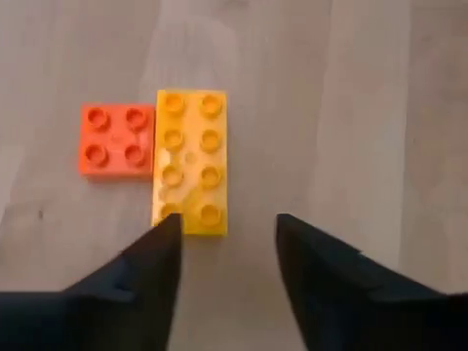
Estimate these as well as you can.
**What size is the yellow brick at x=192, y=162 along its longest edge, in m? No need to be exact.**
0.06 m

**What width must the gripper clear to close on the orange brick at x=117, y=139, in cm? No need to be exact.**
3 cm

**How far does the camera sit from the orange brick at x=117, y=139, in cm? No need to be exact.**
13 cm

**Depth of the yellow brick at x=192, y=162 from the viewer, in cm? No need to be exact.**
13 cm

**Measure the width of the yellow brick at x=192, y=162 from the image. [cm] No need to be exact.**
3 cm

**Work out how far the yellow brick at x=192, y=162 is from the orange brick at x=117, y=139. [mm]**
33 mm

